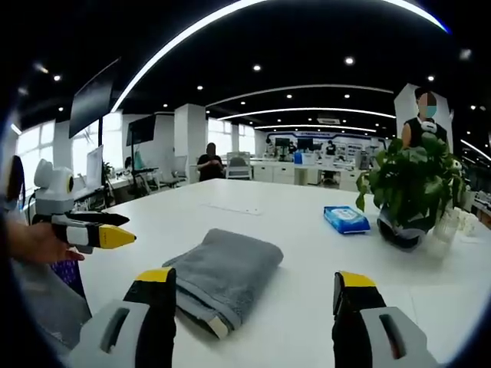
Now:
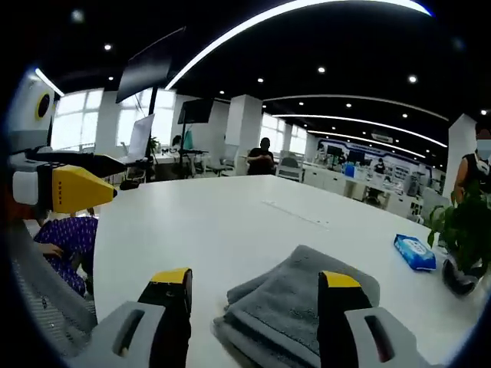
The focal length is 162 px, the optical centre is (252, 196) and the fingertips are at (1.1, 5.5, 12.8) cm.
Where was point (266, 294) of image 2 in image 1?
[184, 262]
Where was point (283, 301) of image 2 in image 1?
[195, 265]
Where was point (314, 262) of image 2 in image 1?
[222, 239]
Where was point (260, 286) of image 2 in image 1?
[181, 258]
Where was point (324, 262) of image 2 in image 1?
[230, 238]
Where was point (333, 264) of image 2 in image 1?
[236, 238]
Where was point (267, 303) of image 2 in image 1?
[184, 267]
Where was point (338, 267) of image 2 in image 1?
[241, 240]
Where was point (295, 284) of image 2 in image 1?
[206, 254]
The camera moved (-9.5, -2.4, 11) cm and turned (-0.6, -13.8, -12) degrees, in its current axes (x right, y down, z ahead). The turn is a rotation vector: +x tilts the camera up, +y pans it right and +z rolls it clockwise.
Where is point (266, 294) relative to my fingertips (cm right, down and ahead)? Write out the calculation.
In image 1: (184, 262)
Lens distortion: too large to triangulate
Depth by eye ≈ 17.0 cm
Right of the camera ≈ 1.7 cm
Down from the camera ≈ 12.0 cm
Offset = (right, down, depth) − fingertips = (1.7, 12.0, 17.0) − (1.1, 5.5, 12.8) = (0.6, 6.5, 4.2) cm
Between the fingers? no
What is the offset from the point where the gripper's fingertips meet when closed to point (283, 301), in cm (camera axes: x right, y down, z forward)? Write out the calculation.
In image 1: (195, 265)
Lens distortion: too large to triangulate
Depth by eye ≈ 16.5 cm
Right of the camera ≈ 3.8 cm
Down from the camera ≈ 12.9 cm
Offset = (right, down, depth) − fingertips = (3.8, 12.9, 16.5) − (1.1, 5.5, 12.8) = (2.7, 7.4, 3.7) cm
Between the fingers? no
